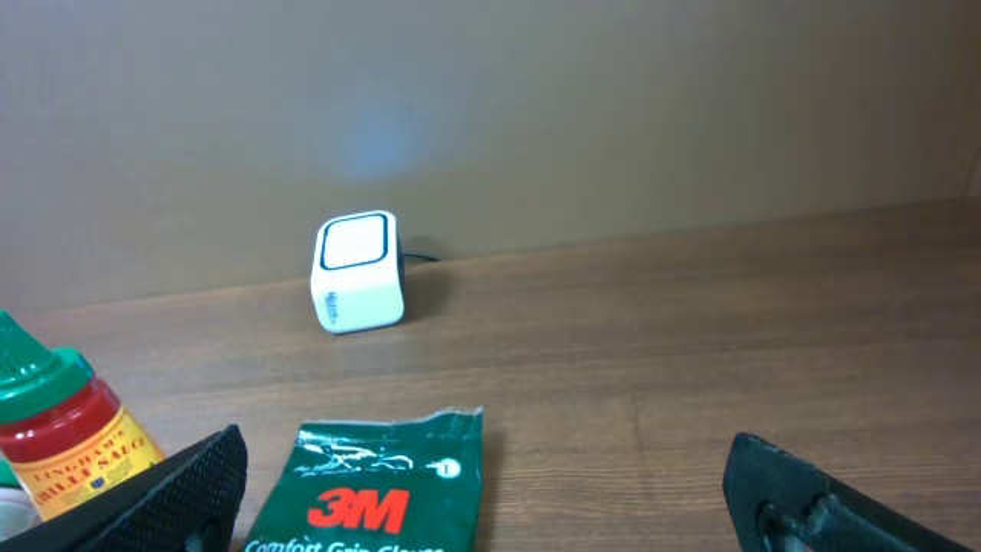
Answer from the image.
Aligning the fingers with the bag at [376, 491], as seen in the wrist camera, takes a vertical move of 17.6 cm down.
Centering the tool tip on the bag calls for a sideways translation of 6.8 cm to the left.
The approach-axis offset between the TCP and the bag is 14.9 cm.
